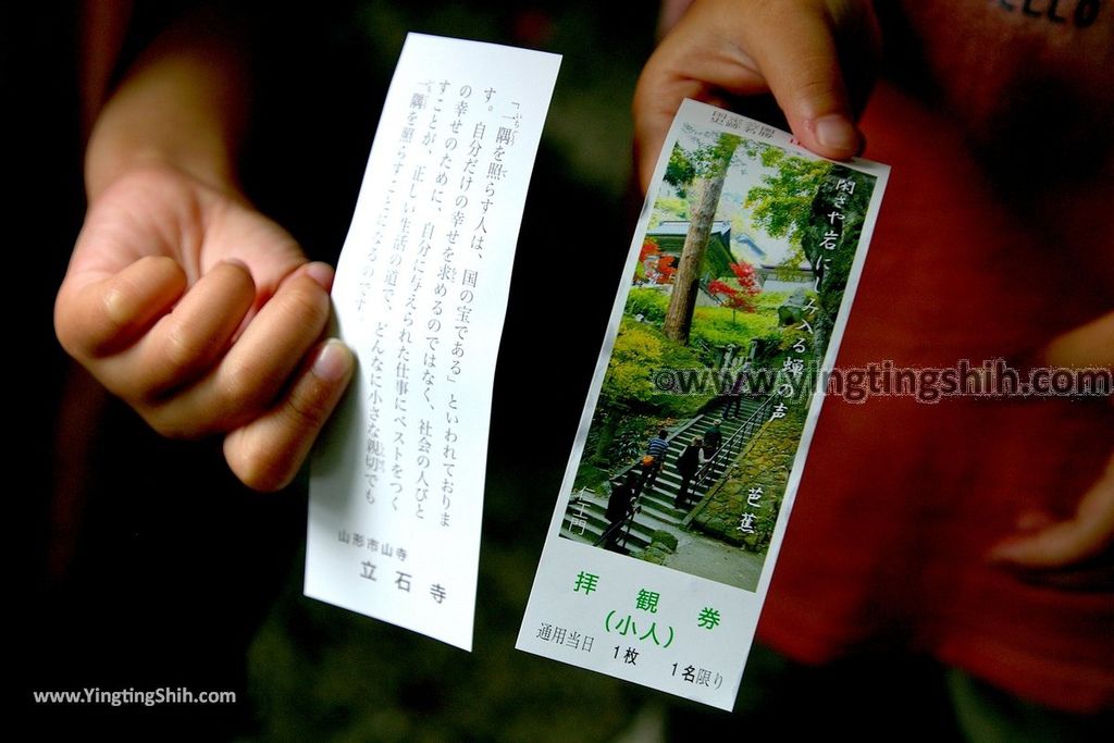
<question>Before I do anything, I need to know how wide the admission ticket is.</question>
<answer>The admission ticket has a width of 5.2 cm.</answer>
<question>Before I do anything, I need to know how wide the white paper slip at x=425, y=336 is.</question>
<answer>The white paper slip at x=425, y=336 has a width of 4.3 cm.</answer>
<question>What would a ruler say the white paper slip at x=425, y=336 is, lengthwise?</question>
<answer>A ruler laid along the white paper slip at x=425, y=336 would read about 15.3 cm.</answer>
